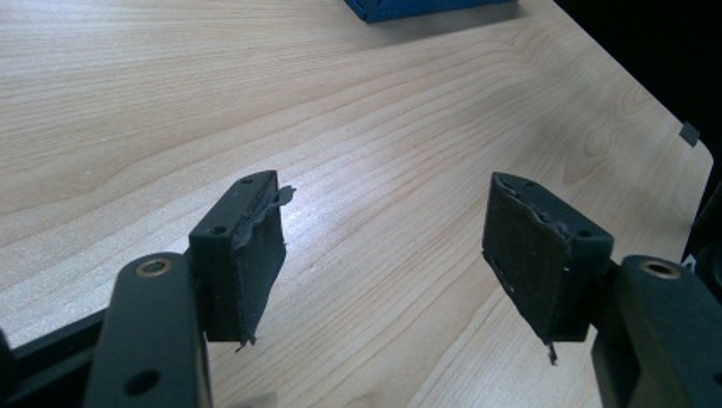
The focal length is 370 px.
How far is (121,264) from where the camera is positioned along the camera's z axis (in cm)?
12.9

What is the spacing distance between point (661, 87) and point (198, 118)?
0.58 m

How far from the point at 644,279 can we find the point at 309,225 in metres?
0.12

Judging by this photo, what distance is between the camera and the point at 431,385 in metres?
0.15

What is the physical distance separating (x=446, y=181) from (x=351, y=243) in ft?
0.26

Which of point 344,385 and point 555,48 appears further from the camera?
point 555,48

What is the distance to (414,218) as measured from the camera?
0.633 feet

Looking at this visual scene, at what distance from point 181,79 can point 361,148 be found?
0.10 m

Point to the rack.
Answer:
(426, 5)

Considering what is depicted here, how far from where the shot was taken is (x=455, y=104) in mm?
260

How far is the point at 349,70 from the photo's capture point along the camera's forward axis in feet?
0.76

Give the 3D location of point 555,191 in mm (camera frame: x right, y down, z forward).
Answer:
(136, -9, 257)

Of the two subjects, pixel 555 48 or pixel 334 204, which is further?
pixel 555 48

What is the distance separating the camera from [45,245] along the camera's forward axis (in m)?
0.12

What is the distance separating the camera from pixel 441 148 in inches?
9.04

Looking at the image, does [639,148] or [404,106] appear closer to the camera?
[404,106]

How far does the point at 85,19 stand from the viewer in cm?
17.4

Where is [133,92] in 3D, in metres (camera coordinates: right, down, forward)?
(-0.102, -0.050, 0.165)
